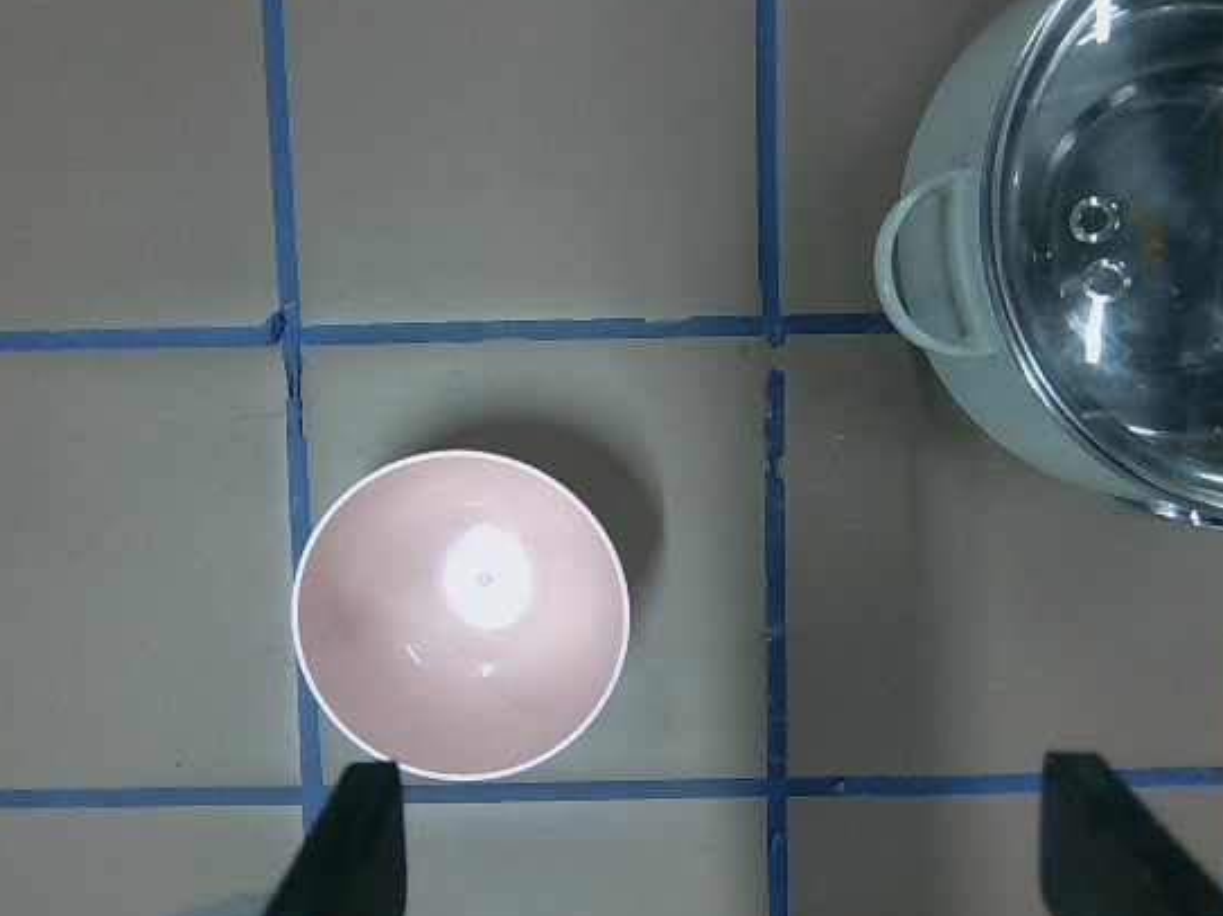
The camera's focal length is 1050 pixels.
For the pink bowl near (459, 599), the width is 14.9 cm.
